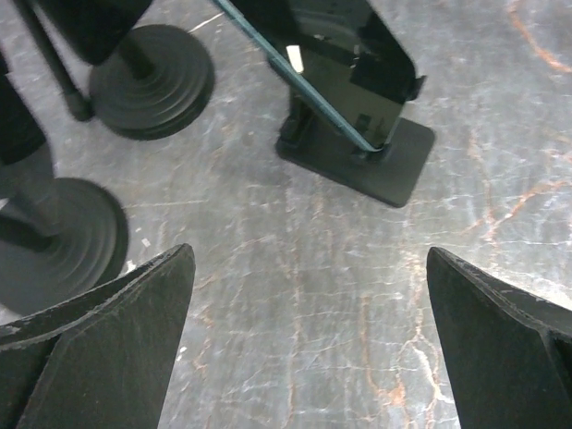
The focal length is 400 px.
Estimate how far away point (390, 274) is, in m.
0.291
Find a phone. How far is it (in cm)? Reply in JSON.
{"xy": [316, 27], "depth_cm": 21.6}
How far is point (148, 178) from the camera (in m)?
0.330
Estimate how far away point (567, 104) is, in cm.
32.1
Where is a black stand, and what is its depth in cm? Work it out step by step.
Location: (152, 82)
Edges: (109, 128), (197, 40)
Span in the image = √((197 − 109)² + (128 − 40)²) = 124 px
Real span ≈ 10.8 cm
Distance = focal length × real span / span in the image = 400 × 10.8 / 124 = 34.8 cm
